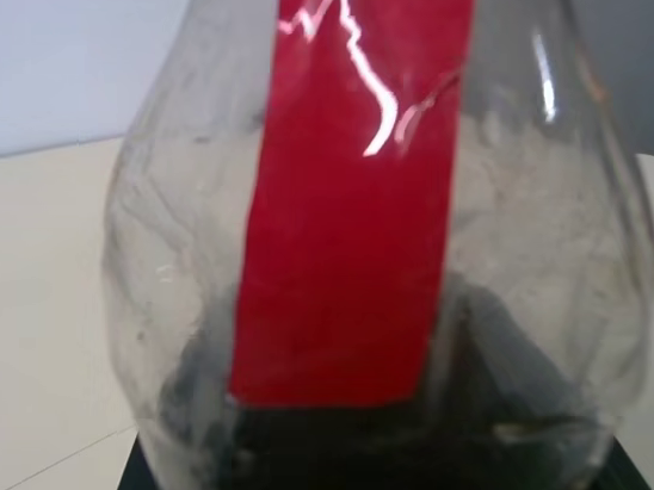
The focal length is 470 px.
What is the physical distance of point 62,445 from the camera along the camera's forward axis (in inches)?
7.90

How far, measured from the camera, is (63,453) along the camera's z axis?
0.197m

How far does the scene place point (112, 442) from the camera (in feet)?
0.669

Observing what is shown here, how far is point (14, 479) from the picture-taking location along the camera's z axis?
7.33 inches

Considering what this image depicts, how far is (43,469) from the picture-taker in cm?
19.1
